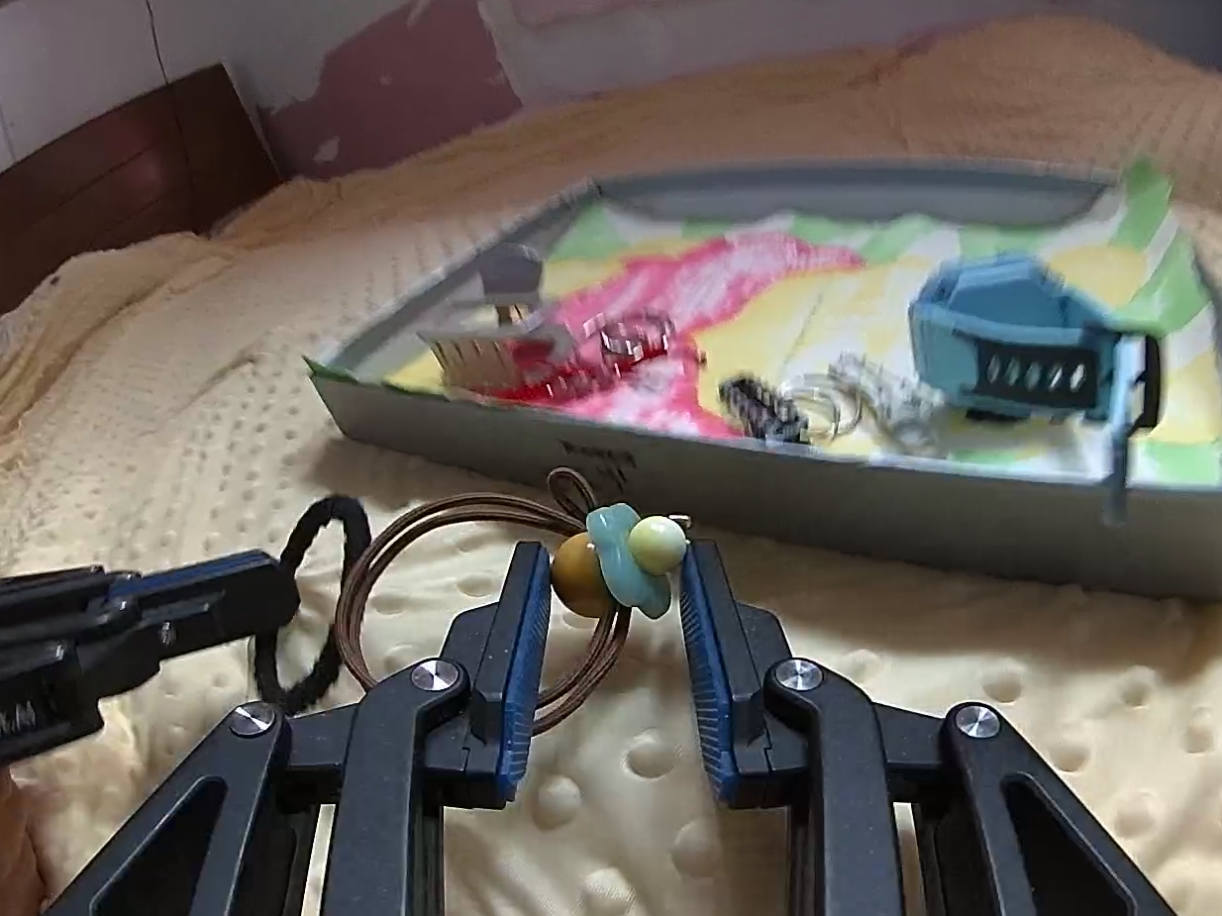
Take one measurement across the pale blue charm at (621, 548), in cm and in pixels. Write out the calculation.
Physical size ≈ 2.3 cm
Edge pixels: (604, 507), (651, 617)
Apparent size = sqrt((651 - 604)^2 + (617 - 507)^2) = 120 px
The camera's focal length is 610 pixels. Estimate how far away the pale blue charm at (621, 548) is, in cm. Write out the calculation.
Distance = focal length * physical size / apparent size = 610 * 2.3 / 120 = 11.7 cm
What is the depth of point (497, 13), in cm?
104.5
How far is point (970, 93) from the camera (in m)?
0.533
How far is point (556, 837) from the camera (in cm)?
9.5
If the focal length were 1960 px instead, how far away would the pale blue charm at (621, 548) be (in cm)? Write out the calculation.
Distance = focal length * physical size / apparent size = 1960 * 2.3 / 120 = 37.6 cm
